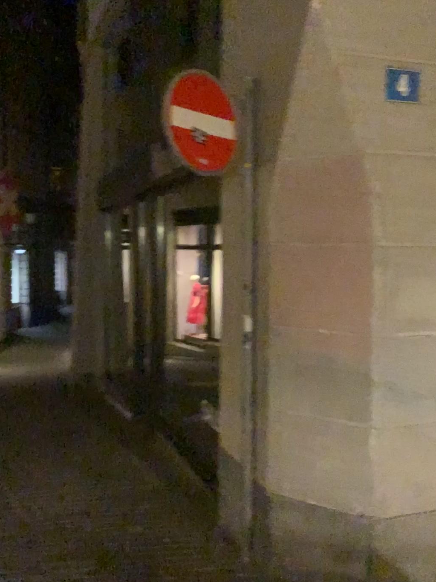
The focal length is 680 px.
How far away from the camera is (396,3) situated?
10.6ft

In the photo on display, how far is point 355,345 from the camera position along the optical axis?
3352 mm

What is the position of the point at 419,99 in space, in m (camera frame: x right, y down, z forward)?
(0.98, -0.94, 3.32)

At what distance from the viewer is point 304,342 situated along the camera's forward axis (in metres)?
3.47

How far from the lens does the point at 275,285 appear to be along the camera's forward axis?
3580 mm

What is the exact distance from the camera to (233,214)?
12.1 feet

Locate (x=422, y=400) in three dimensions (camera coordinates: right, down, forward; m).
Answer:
(1.02, 0.55, 3.44)

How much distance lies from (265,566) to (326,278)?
1.56 metres

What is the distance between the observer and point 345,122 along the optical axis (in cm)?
326

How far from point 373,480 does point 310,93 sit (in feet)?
6.28

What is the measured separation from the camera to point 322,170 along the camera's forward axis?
3.36 metres

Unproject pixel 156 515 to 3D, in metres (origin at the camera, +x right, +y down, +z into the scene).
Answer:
(-0.41, 1.50, 4.60)

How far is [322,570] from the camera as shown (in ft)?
11.5

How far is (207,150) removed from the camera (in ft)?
11.6

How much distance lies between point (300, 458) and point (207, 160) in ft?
5.29
